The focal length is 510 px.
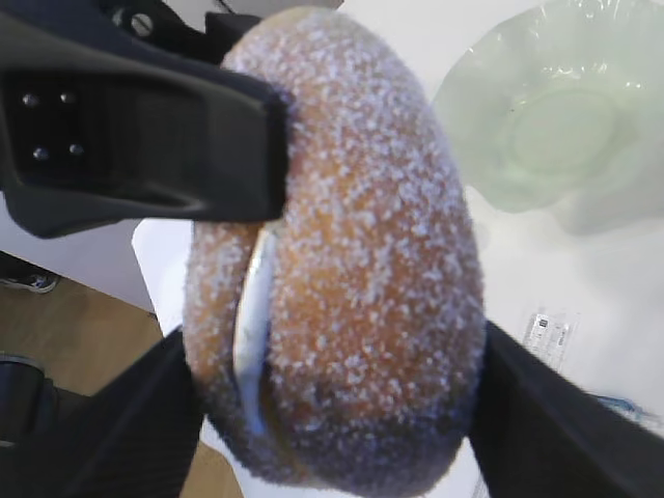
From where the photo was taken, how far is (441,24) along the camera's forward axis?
64.5 centimetres

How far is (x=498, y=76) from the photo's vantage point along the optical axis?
0.518 meters

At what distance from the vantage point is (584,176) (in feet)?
1.433

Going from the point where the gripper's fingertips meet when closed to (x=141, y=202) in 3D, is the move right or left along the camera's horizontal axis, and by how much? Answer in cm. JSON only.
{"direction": "left", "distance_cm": 3.5}

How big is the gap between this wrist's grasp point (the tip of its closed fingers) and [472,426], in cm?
3.7

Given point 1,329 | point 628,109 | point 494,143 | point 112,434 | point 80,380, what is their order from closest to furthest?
point 112,434 → point 628,109 → point 494,143 → point 80,380 → point 1,329

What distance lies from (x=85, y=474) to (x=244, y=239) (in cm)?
4.0

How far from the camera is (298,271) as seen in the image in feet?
0.269

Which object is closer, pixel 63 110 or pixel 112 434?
pixel 112 434

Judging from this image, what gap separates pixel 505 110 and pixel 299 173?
18.95 inches

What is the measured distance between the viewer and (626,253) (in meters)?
0.390

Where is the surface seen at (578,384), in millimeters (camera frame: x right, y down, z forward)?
(175, 111, 367)

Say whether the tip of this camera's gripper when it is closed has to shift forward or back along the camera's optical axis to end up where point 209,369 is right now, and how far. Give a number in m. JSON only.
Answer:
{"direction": "back", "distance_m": 0.030}

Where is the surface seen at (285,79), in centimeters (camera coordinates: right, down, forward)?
(-0.8, -2.5, 8.5)

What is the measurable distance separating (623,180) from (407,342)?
40.6cm

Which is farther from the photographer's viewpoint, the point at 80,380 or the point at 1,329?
the point at 1,329

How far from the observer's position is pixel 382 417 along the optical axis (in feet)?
0.272

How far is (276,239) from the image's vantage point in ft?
0.276

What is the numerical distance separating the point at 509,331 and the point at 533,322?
20mm

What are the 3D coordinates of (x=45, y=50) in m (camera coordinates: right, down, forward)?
(-0.051, -0.032, 0.091)

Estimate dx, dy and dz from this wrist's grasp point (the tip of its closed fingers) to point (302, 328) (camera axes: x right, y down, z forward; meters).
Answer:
(-0.004, -0.009, -0.039)

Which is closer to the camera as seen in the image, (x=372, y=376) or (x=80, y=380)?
(x=372, y=376)

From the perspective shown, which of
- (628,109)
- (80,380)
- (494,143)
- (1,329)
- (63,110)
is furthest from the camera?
(1,329)

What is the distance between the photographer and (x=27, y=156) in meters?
0.103

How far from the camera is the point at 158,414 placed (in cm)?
9.2

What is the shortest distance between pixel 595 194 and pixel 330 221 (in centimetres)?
40.8
